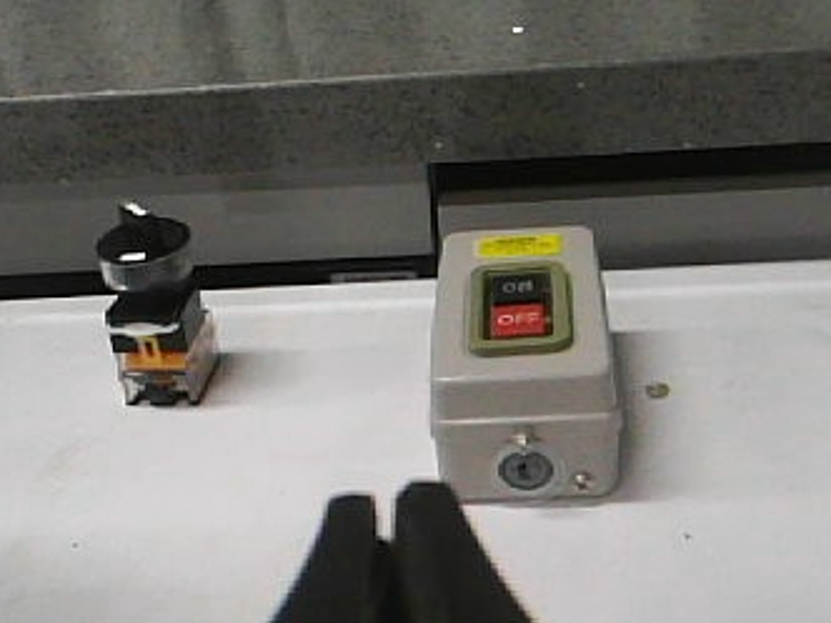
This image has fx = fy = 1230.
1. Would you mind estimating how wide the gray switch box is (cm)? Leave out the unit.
5.5
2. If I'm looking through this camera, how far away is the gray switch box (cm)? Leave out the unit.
37.5
